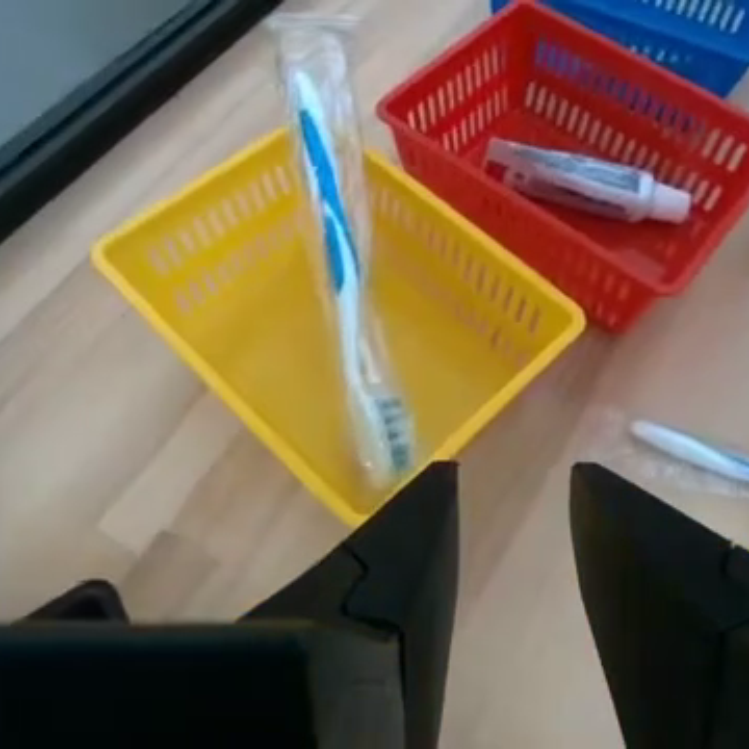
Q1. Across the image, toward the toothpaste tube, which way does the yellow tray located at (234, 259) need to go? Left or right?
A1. right

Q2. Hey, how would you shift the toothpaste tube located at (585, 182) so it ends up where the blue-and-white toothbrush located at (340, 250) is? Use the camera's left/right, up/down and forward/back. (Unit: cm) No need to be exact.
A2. left 10 centimeters / down 5 centimeters / back 7 centimeters

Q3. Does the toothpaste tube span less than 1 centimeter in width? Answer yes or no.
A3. no

